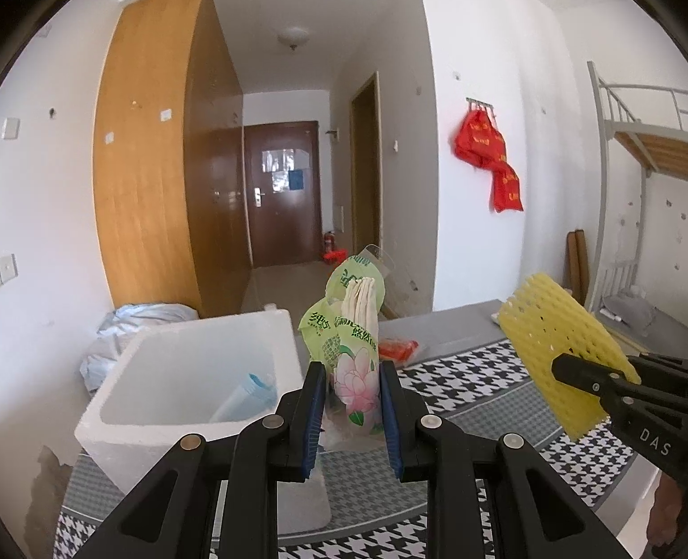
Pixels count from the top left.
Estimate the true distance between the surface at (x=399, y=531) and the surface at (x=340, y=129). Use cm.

343 centimetres

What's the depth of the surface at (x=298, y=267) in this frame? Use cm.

373 centimetres

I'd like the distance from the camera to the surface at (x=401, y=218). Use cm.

178 centimetres

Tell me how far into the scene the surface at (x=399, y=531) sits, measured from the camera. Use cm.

17 centimetres

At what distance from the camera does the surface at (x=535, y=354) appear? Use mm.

147 millimetres

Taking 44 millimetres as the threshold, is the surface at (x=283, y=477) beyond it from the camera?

yes

